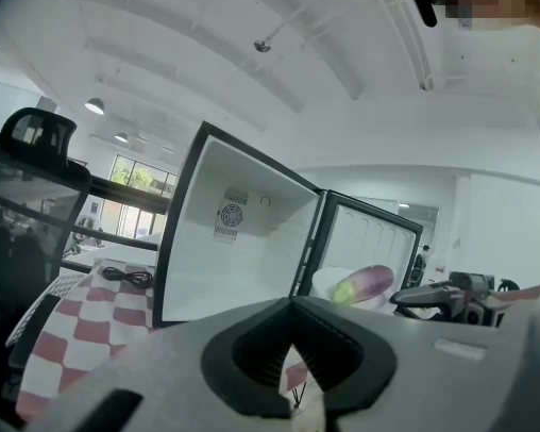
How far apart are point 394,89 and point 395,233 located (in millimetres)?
2944

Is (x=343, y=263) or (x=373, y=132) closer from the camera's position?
(x=343, y=263)

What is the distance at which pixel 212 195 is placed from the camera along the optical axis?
537 mm

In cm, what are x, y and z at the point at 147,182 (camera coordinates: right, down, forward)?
(-358.0, -99.1, 409.9)

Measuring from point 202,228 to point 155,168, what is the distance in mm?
5014

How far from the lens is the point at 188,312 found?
0.36 metres

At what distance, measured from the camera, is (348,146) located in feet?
7.65

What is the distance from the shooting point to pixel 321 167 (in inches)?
107.90

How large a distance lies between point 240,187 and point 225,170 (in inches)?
4.44

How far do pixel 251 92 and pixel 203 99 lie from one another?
48.32 inches

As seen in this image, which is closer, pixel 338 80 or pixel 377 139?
pixel 377 139

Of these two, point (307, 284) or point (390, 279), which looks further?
point (307, 284)

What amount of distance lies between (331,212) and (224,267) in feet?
1.46

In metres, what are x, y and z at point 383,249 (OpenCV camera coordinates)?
(0.409, 0.120, 0.494)

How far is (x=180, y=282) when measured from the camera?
0.47m

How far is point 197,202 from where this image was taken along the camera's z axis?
51.3cm

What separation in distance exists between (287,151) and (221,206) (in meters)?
3.25

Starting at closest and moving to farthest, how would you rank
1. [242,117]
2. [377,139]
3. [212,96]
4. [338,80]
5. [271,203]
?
[271,203]
[377,139]
[338,80]
[212,96]
[242,117]

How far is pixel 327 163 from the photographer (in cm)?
257.9

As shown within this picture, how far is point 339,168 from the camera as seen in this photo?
2542 mm

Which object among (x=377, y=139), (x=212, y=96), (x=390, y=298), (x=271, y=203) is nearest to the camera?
(x=390, y=298)

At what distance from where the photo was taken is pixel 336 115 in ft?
8.65

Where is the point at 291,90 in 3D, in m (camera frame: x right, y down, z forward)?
(0.403, -2.605, 2.856)
